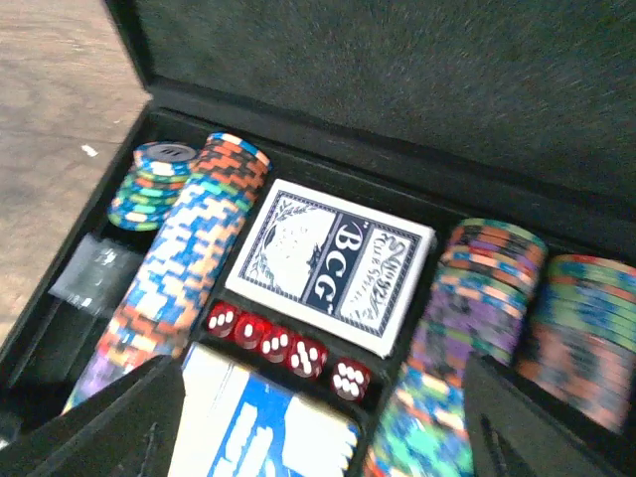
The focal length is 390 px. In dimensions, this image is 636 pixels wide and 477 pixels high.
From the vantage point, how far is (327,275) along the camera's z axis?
0.620ft

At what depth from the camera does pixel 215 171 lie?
0.202 metres

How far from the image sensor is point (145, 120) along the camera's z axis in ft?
0.785

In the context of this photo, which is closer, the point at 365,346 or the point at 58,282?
the point at 365,346

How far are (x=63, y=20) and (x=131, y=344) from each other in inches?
12.19

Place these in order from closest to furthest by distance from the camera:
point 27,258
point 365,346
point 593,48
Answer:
point 593,48
point 365,346
point 27,258

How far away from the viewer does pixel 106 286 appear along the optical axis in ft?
0.676

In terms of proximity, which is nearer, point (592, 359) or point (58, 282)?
point (592, 359)

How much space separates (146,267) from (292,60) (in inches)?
4.91

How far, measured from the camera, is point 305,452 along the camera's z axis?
17.0 cm

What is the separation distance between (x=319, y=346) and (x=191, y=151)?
0.463 ft

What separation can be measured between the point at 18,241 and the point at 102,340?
143 mm

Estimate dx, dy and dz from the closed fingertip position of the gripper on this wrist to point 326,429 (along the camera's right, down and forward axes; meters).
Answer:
(0.003, 0.050, 0.076)

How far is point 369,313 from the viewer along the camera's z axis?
18.0cm

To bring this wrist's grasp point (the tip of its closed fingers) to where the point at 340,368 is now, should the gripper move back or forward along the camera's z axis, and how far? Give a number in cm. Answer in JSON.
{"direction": "forward", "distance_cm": 9.0}

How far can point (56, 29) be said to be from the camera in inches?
12.97

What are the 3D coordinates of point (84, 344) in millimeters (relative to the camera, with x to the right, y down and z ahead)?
(-138, 63, 230)

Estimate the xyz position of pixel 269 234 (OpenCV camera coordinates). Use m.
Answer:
(-0.024, -0.002, 0.204)

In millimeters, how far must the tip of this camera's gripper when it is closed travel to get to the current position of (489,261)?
100

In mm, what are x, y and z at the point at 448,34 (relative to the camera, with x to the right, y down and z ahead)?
(50, -77, 144)

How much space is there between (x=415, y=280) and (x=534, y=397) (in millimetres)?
114

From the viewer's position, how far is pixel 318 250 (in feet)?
0.634

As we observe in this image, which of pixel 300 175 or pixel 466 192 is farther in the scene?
pixel 300 175

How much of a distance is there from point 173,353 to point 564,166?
19.9 centimetres

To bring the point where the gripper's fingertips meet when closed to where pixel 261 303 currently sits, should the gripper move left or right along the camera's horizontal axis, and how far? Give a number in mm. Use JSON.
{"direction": "left", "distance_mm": 29}

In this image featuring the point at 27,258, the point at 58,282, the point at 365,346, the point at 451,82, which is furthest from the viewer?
the point at 27,258

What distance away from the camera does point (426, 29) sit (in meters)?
0.146
